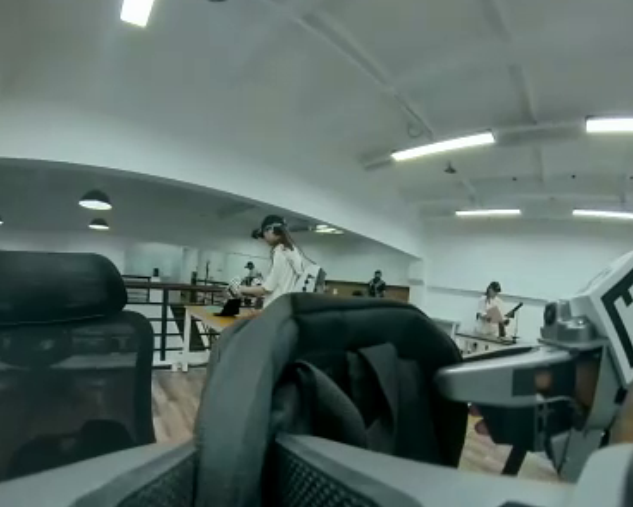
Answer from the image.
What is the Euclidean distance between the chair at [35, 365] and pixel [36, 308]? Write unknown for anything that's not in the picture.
13 cm.
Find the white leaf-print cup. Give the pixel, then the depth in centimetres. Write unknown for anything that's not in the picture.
unknown
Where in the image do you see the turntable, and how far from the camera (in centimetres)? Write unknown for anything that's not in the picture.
unknown
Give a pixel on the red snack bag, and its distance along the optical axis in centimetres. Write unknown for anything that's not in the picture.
unknown
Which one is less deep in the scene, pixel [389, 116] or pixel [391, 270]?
Pixel [389, 116].
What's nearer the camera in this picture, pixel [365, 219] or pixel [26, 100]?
Pixel [26, 100].
